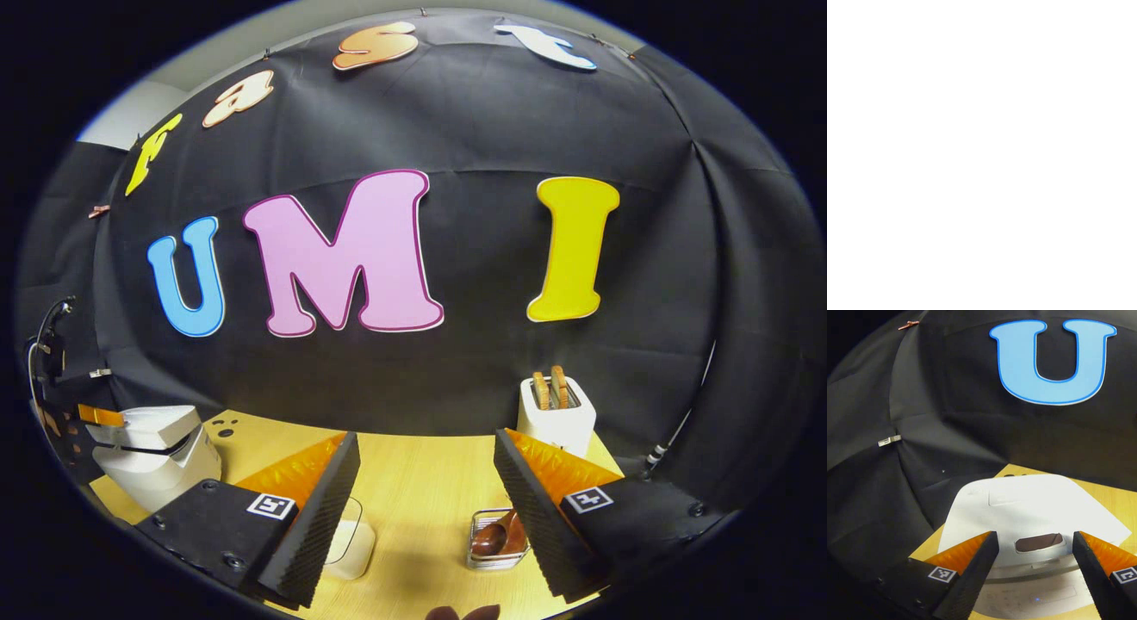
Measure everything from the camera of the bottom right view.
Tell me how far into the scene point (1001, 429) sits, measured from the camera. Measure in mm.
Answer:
About 539 millimeters.
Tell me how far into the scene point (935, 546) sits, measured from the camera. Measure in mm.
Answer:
About 402 millimeters.
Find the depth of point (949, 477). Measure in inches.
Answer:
About 31 inches.
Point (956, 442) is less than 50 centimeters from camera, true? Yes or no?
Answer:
No.
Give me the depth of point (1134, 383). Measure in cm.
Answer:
About 19 centimeters.
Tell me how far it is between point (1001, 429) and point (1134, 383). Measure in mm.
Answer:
About 445 millimeters.
